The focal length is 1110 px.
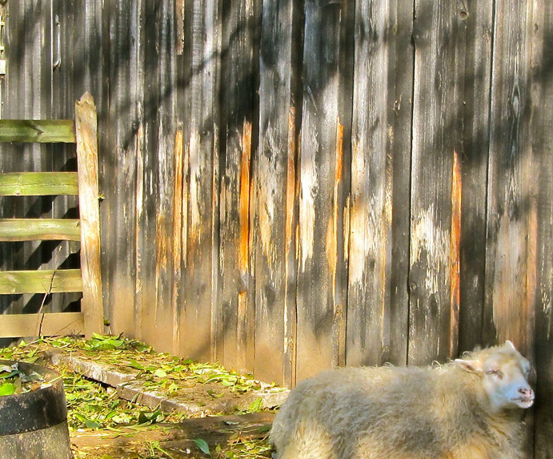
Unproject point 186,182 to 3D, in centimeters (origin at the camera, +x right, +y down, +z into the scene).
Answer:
(-61, -32, 748)

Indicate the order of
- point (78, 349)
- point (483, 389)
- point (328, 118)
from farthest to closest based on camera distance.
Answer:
point (78, 349) > point (328, 118) > point (483, 389)

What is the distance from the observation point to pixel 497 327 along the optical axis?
5044mm

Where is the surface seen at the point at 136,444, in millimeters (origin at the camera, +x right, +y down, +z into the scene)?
(-712, 1092, 5612)

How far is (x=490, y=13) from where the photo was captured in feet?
16.6

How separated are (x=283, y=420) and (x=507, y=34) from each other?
2007 mm

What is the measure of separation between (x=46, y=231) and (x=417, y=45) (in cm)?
394

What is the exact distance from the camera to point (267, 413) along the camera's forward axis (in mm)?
6131

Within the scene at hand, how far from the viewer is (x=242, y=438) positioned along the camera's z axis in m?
5.68

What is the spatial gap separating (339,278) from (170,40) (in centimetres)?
254

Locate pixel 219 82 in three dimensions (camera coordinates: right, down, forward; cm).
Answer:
(-36, -93, 711)

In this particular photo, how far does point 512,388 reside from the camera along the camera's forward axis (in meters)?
4.68

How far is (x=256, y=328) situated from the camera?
22.2 feet

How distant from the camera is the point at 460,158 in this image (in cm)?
520

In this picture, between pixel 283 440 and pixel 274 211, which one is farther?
pixel 274 211

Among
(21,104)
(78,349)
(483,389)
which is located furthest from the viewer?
(21,104)

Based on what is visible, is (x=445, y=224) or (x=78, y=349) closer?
(x=445, y=224)

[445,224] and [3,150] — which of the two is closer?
[445,224]

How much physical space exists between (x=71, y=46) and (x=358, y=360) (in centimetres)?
450

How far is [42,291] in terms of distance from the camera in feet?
27.5

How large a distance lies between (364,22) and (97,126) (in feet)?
11.2

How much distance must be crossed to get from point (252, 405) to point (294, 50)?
2.03m

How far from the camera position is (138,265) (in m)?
8.13
